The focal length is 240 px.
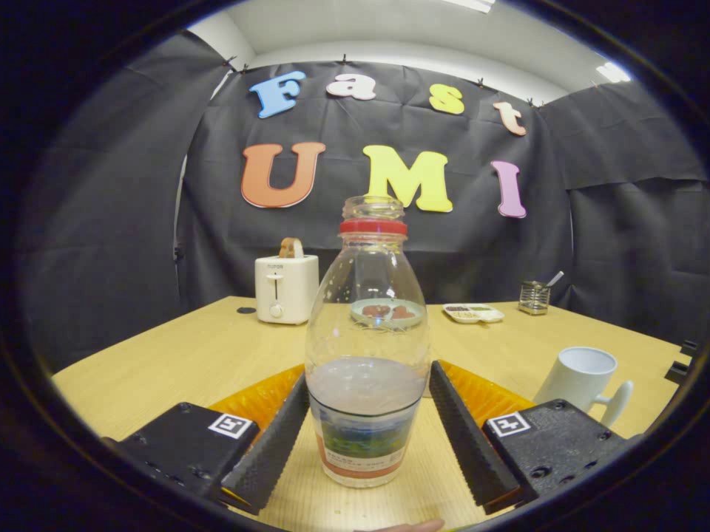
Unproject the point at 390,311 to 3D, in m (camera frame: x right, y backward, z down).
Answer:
(0.015, -0.104, 0.023)

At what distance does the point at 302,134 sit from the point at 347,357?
969 millimetres

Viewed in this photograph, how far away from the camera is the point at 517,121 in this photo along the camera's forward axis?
87.0 cm

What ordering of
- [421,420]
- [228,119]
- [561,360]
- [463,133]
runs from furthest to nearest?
[463,133] → [228,119] → [421,420] → [561,360]

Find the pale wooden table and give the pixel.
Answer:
[186, 355]

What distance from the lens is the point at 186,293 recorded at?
770 mm

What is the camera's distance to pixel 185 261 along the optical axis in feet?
2.517

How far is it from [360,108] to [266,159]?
0.467 metres

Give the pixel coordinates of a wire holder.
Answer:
(534, 297)

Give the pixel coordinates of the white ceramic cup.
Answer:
(582, 377)

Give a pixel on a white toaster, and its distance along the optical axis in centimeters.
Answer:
(286, 288), 50.4 centimeters

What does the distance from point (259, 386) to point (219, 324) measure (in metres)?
0.444

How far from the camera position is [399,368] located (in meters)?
0.101

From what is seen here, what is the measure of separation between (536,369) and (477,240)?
66.6cm

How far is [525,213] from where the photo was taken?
856 mm

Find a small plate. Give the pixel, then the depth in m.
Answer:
[473, 313], 0.579 m

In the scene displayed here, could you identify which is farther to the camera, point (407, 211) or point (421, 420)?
point (407, 211)

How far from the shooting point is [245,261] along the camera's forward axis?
2.561 feet

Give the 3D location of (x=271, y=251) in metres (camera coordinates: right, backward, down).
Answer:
(-0.281, -0.786, -0.057)

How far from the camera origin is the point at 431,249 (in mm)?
820

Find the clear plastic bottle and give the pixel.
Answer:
(367, 347)

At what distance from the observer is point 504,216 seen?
2.774ft

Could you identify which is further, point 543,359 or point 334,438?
point 543,359
